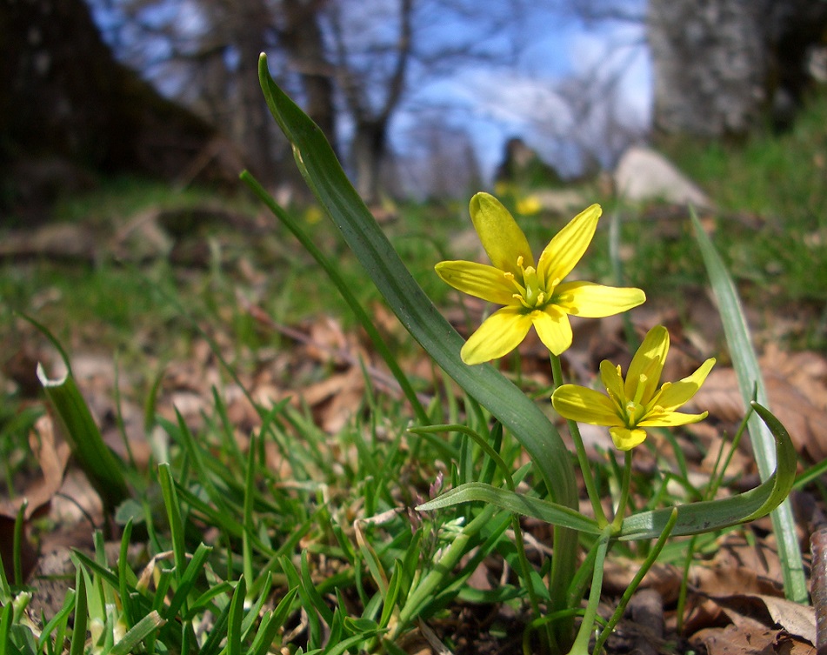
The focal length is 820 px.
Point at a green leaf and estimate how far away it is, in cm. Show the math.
Location: (423, 311)
Opposite edges: (258, 68), (576, 546)
Apparent span = sqrt((576 - 258)**2 + (546 - 68)**2) = 574 px
True span ~ 7.2 cm
Depth = focal length * true span / apparent span = 820 * 7.2 / 574 = 10.3 cm
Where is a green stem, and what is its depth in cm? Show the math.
Location: (580, 449)
Opposite edges: (550, 353), (603, 527)
Apparent span = sqrt((603 - 550)**2 + (527 - 353)**2) = 182 px
True span ~ 2.2 cm
Depth = focal length * true span / apparent span = 820 * 2.2 / 182 = 9.9 cm
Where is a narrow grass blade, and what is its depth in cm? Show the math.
Location: (755, 424)
Opposite edges: (695, 215), (802, 601)
Apparent span = sqrt((802 - 695)**2 + (601 - 215)**2) = 401 px
True span ~ 6.1 cm
Depth = focal length * true span / apparent span = 820 * 6.1 / 401 = 12.5 cm
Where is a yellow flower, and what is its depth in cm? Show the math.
Location: (530, 284)
Opposite edges: (436, 268), (644, 299)
Apparent span = sqrt((644 - 436)**2 + (299 - 268)**2) = 210 px
True span ~ 2.6 cm
Depth = focal length * true span / apparent span = 820 * 2.6 / 210 = 10.2 cm
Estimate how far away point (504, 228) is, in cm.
10.2
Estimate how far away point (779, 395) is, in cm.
16.7
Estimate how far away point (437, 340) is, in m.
0.103
